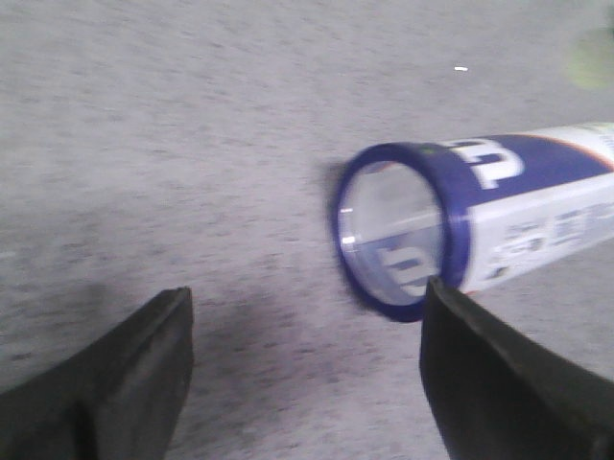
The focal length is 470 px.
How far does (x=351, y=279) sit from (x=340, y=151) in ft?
0.248

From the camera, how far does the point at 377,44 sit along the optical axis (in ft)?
1.024

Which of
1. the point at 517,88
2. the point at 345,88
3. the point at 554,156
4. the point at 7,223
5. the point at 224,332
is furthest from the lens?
the point at 517,88

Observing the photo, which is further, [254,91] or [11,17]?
[254,91]

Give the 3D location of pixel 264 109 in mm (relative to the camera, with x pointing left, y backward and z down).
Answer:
(23, -250, -53)

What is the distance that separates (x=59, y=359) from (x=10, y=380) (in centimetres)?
1.6

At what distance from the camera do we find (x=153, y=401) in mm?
88

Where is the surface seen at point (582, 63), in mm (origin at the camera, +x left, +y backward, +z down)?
(-259, -446, -137)

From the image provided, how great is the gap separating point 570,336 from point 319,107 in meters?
0.217

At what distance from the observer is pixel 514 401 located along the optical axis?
7.5cm

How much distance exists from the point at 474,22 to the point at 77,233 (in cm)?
33.5

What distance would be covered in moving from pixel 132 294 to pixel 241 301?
4.5cm

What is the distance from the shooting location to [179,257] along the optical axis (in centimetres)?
20.1

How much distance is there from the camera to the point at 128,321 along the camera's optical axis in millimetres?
92

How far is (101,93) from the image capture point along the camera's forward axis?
0.210 meters

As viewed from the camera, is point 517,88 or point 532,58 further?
point 532,58

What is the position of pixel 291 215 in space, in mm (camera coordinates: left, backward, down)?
(8, -235, 3)

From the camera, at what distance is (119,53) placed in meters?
0.221

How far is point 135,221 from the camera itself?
19.7cm

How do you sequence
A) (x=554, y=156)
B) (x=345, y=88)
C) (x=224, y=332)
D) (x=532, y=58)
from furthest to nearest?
(x=532, y=58) > (x=345, y=88) > (x=554, y=156) > (x=224, y=332)

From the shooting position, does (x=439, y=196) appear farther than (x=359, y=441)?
No

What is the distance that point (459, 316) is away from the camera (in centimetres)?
9.4

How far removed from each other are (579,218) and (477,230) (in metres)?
0.079
